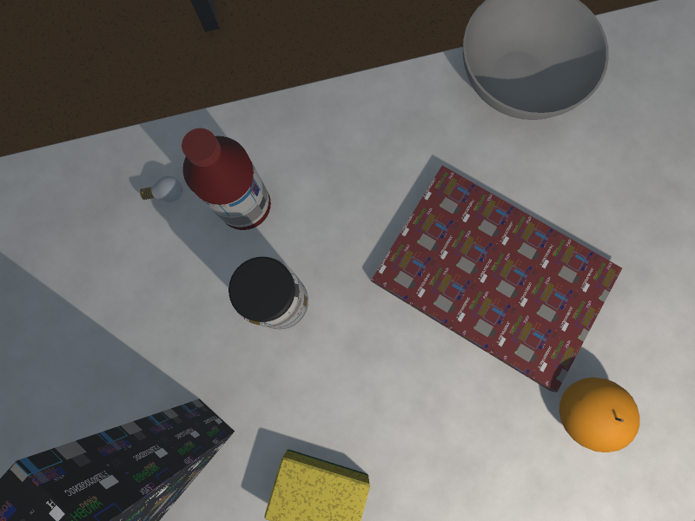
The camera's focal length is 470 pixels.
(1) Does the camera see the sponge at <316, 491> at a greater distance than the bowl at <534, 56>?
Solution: no
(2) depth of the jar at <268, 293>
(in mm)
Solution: about 423 mm
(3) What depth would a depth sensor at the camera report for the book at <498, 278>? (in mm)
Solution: about 531 mm
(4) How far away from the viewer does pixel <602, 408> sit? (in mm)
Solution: about 458 mm
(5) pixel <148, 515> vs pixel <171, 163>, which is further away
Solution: pixel <171, 163>
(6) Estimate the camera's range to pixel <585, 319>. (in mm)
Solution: about 522 mm
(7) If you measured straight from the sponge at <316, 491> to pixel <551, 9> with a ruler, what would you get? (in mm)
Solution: about 613 mm
